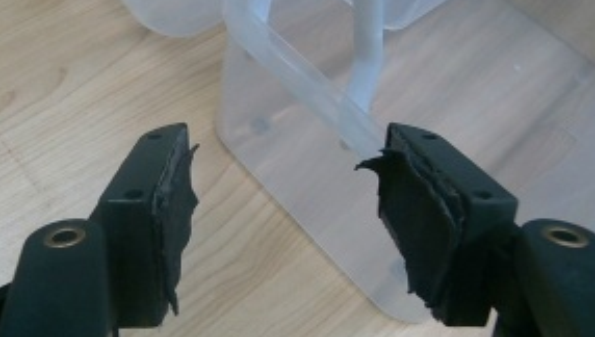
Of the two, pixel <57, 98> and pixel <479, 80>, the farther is pixel <479, 80>.
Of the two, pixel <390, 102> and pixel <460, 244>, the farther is pixel <390, 102>.
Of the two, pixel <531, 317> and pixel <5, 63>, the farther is pixel <5, 63>.
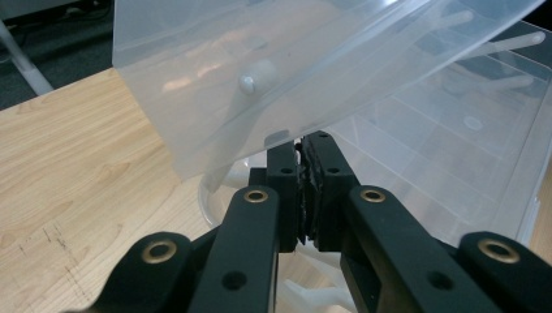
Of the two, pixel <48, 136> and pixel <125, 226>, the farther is pixel <48, 136>.
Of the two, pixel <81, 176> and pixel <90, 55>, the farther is pixel <90, 55>.
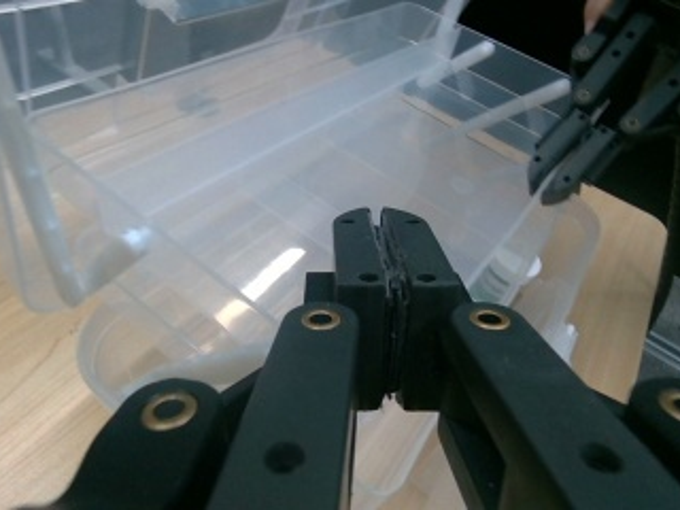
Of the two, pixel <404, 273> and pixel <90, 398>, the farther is pixel <90, 398>.
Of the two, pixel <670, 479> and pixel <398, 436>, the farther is pixel <398, 436>.
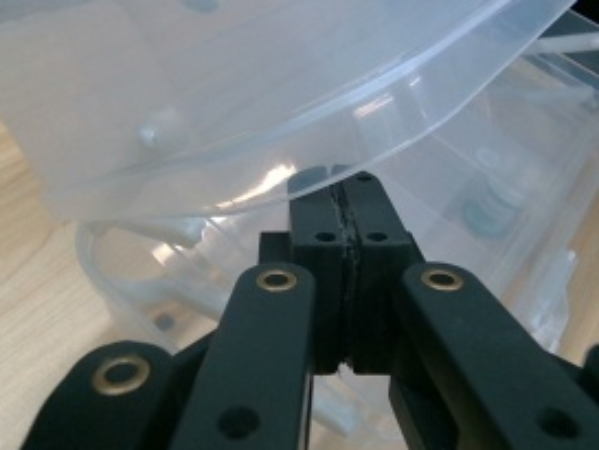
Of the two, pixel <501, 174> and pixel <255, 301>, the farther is pixel <501, 174>.
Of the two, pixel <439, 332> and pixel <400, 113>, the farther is pixel <400, 113>.
